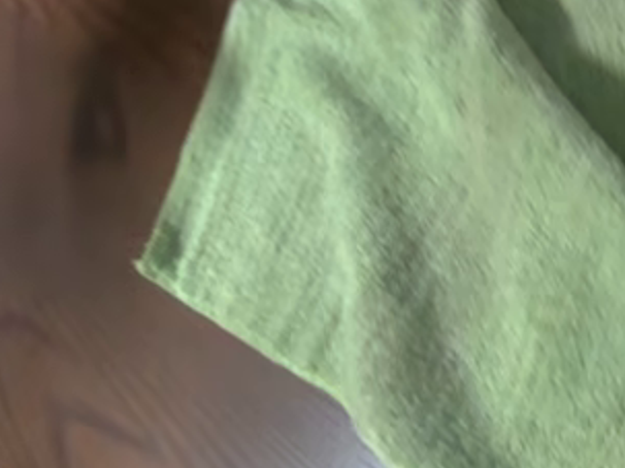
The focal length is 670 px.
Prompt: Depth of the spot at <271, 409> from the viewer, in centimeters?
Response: 30.5 centimeters

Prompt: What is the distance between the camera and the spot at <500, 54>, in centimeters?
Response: 23.5 centimeters

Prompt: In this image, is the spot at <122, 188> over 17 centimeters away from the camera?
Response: yes

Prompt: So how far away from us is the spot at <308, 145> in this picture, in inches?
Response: 12.6 inches

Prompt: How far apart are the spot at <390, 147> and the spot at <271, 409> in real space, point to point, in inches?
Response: 5.1 inches

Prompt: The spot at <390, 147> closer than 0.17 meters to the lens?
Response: no

